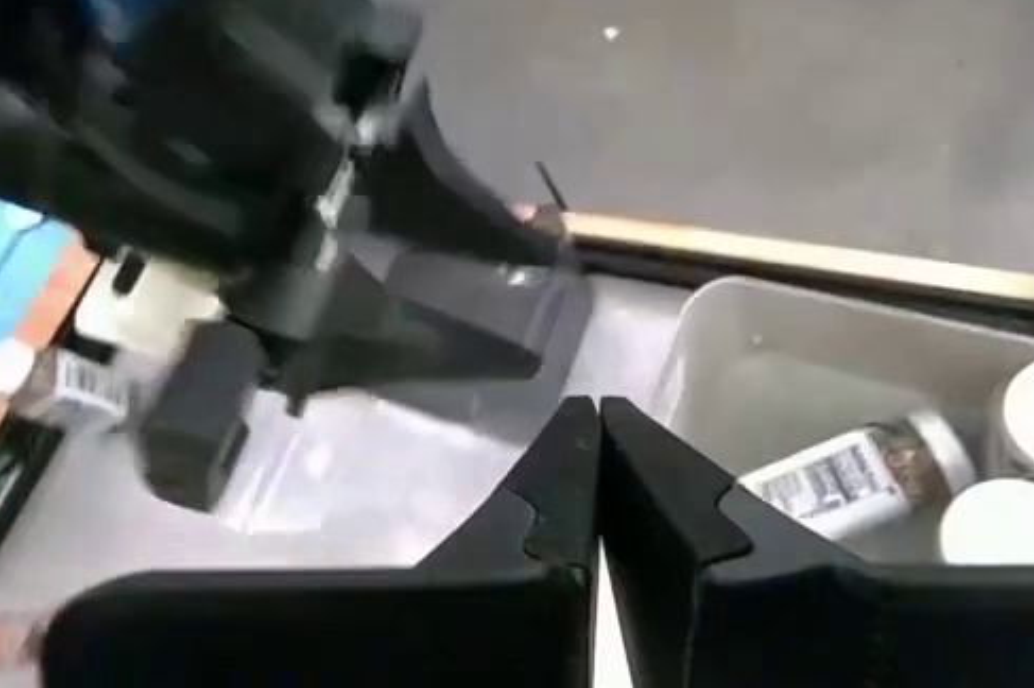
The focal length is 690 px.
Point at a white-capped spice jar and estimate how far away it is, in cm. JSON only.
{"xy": [64, 391], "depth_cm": 53.8}
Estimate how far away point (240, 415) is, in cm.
17.2
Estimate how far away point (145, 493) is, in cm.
55.5
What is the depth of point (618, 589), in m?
0.09
